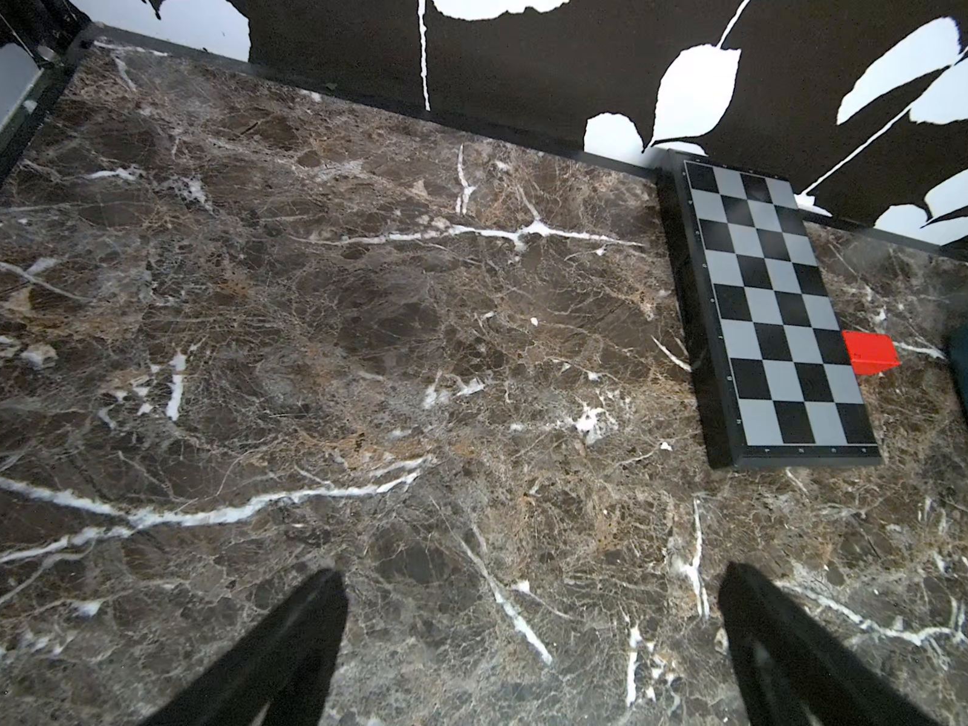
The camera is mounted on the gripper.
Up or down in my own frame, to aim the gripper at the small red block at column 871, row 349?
down
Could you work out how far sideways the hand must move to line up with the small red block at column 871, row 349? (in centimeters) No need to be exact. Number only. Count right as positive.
31
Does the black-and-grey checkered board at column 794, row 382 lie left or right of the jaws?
right
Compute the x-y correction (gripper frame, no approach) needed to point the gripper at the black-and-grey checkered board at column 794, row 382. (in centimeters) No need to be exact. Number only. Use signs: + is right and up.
22, -8
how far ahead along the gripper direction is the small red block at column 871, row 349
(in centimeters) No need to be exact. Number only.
27
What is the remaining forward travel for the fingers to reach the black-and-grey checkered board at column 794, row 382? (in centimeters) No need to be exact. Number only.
22
